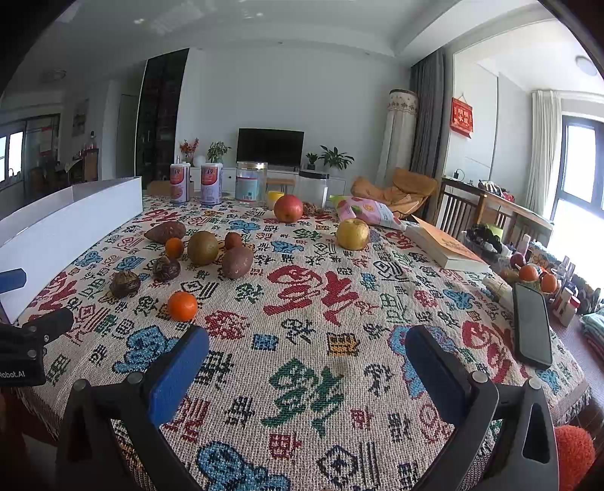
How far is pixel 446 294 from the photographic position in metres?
0.32

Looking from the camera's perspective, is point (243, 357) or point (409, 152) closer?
point (243, 357)

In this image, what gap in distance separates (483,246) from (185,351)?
2.998 ft

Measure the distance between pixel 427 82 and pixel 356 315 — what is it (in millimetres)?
3172

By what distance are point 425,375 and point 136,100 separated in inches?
163.80

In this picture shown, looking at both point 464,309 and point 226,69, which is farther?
point 226,69

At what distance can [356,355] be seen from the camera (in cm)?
20.3

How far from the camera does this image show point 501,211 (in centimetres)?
198.5

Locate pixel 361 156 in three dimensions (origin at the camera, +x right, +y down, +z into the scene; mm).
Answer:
(733, -1371, 2813)

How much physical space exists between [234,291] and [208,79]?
3530 millimetres

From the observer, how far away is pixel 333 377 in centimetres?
18.1

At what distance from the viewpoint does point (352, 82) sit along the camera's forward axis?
2392 mm

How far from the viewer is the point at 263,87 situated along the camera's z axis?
2443mm

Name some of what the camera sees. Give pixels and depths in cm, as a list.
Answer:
- tangerine (182, 306): 20.6 cm
- patterned tablecloth (321, 397): 16.1 cm

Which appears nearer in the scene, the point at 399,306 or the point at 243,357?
the point at 243,357

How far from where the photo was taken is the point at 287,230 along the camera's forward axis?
0.49m

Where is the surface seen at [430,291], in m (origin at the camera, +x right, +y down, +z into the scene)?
(0.195, 0.050, 0.327)

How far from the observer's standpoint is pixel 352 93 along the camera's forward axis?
2.46 meters
